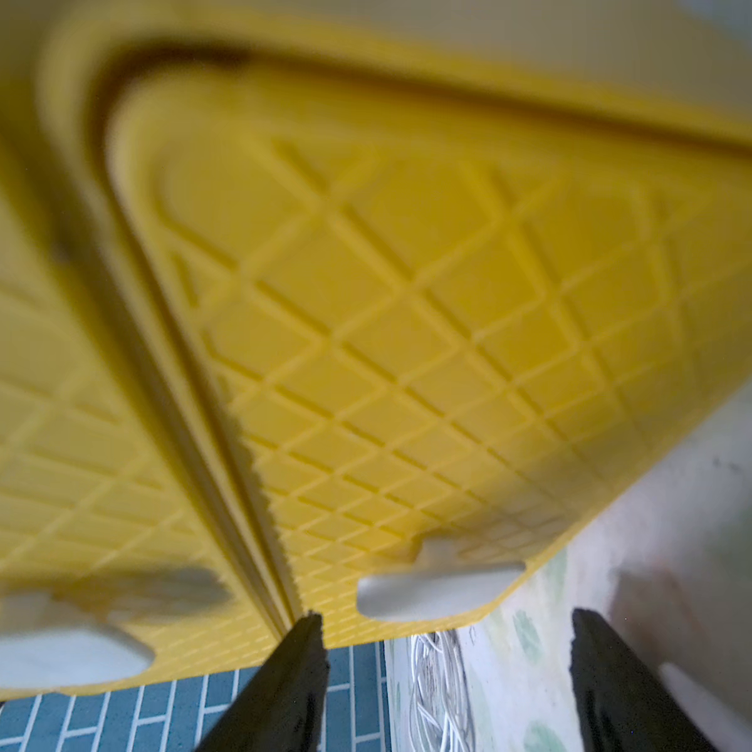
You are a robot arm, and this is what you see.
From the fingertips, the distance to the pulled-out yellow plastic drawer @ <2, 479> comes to 8.1 cm.
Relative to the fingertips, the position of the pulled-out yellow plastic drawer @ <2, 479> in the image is higher.
